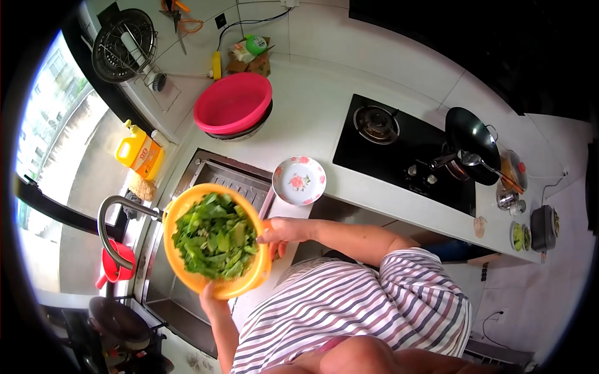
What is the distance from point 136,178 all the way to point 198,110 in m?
0.397

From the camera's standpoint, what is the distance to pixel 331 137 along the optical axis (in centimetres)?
77.4

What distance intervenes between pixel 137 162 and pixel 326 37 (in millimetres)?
965

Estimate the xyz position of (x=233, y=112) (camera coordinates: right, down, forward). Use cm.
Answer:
(-26.3, -26.1, 59.5)

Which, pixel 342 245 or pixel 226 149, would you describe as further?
pixel 226 149

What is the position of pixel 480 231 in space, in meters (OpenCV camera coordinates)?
(0.759, 0.195, 0.578)

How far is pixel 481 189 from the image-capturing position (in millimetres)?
663

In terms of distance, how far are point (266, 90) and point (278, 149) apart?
0.234 m

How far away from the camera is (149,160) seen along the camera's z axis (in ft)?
1.835

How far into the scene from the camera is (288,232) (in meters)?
0.379

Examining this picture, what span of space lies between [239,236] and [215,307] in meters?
0.189

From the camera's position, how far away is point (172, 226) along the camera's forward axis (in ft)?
1.261

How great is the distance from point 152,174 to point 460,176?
1372 millimetres

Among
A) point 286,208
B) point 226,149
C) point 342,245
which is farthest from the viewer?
point 226,149

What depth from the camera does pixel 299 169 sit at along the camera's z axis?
0.662m

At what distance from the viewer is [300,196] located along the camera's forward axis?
0.625 m

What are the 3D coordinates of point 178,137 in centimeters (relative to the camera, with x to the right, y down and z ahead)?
(-56.6, -21.6, 66.9)

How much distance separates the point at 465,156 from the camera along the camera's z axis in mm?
662

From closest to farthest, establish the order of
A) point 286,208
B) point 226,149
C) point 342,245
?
point 342,245, point 286,208, point 226,149

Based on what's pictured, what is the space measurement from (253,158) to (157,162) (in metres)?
0.438

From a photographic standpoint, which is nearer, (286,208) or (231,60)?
(286,208)

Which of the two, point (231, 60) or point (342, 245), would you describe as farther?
point (231, 60)

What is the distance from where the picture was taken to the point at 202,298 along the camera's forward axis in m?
0.351
